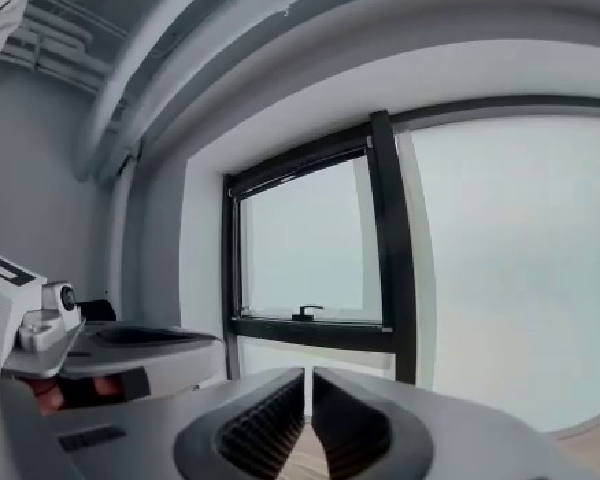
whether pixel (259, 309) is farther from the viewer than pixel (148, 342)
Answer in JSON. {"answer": true}
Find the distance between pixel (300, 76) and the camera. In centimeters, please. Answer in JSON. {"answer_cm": 68.9}
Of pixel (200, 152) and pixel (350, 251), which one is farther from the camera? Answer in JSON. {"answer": "pixel (200, 152)"}
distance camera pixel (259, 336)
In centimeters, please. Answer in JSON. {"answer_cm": 97.1}
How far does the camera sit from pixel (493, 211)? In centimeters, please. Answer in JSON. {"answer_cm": 58.3}
